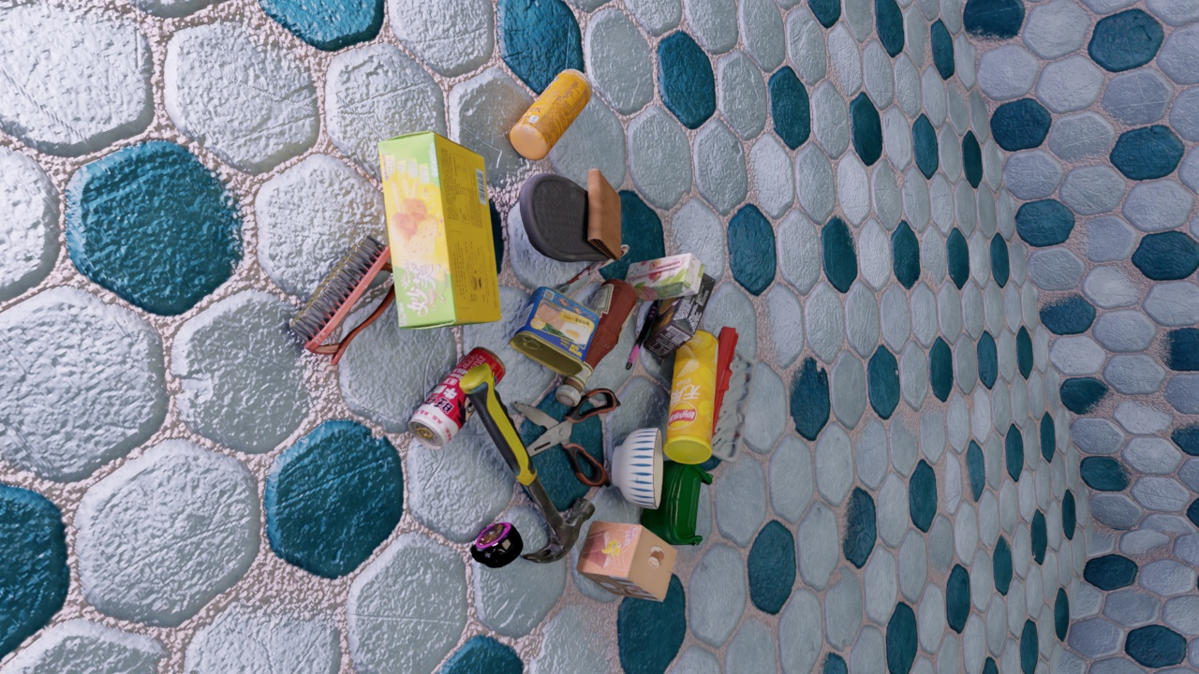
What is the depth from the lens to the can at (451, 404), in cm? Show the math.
Opposite edges: (494, 352), (419, 441)
Physical size parallel to the image plane ~ 14.0 cm
Size in pixels = sqrt((494 - 419)**2 + (441 - 352)**2) = 116 px
Focal length ~ 860 px
Distance = focal length * physical size / size in pixels = 860 * 14.0 / 116 = 103.8 cm
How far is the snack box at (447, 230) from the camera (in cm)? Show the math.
Opposite edges: (428, 132), (451, 325)
Physical size parallel to the image plane ~ 22.5 cm
Size in pixels = sqrt((451 - 428)**2 + (325 - 132)**2) = 194 px
Distance = focal length * physical size / size in pixels = 860 * 22.5 / 194 = 99.7 cm
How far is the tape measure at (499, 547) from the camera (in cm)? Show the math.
Opposite edges: (470, 547), (523, 547)
Physical size parallel to the image plane ~ 6.5 cm
Size in pixels = 523 - 470 = 53 px
Distance = focal length * physical size / size in pixels = 860 * 6.5 / 53 = 105.5 cm
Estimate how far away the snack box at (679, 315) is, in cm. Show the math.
Opposite edges: (704, 273), (674, 351)
Physical size parallel to the image plane ~ 13.1 cm
Size in pixels = sqrt((704 - 674)**2 + (351 - 273)**2) = 84 px
Distance = focal length * physical size / size in pixels = 860 * 13.1 / 84 = 134.1 cm
